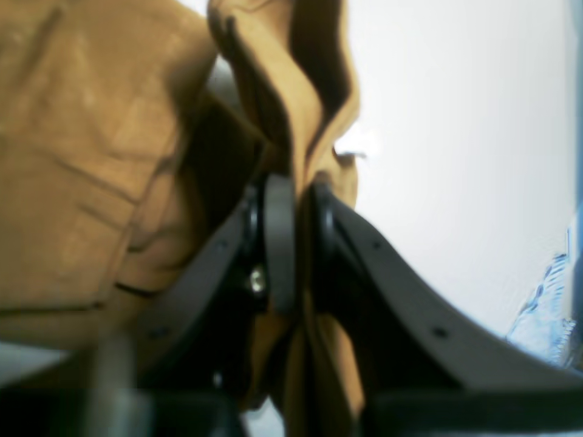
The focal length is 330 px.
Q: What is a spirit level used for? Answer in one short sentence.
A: It shows whether a surface is perfectly horizontal or vertical.
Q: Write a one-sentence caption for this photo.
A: A dark gripper holds a bunched-up brown cloth over a white surface.
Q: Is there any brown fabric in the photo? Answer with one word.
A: Yes
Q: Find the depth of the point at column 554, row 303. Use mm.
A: About 787 mm
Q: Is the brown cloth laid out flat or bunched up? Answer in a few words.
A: Bunched up
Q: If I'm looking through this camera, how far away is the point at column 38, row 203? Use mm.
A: About 131 mm
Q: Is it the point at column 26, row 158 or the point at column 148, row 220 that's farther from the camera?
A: The point at column 148, row 220
